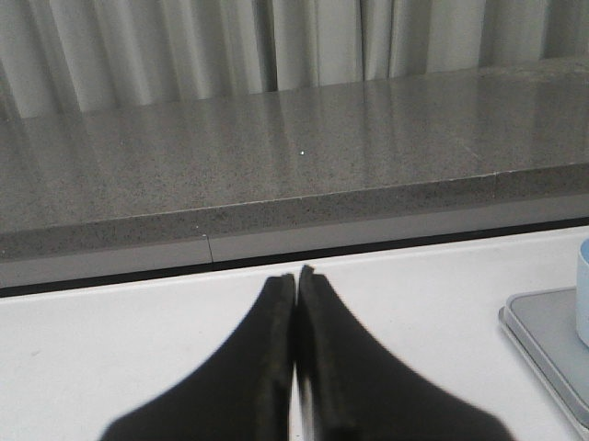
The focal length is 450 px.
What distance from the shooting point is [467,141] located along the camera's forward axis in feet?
2.242

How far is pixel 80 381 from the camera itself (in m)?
0.452

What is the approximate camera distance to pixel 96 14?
1.051m

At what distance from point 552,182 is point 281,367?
0.601m

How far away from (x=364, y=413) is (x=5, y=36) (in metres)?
1.228

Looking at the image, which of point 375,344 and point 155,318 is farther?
point 155,318

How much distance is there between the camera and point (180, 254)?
589 millimetres

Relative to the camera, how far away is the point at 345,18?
1.058 m

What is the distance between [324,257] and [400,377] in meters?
0.542

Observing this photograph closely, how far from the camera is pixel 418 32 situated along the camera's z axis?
1.120 meters

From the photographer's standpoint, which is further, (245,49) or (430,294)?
(245,49)

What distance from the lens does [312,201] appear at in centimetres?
56.6

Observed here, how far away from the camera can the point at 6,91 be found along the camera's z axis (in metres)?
1.097

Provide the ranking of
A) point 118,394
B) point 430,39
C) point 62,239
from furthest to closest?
point 430,39 > point 62,239 > point 118,394

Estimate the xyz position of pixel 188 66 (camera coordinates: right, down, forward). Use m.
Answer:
(-0.261, -0.325, 1.103)

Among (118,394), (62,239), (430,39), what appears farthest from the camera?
(430,39)

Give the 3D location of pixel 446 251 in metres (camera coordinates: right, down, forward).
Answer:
(0.199, 0.067, 0.597)

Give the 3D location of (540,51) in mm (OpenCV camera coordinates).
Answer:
(615, -372, 1142)

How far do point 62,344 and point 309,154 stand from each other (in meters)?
0.411

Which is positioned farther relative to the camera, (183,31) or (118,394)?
(183,31)

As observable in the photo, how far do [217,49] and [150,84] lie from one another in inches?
7.24

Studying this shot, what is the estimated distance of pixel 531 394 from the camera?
389 mm

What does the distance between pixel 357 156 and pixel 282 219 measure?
0.168m
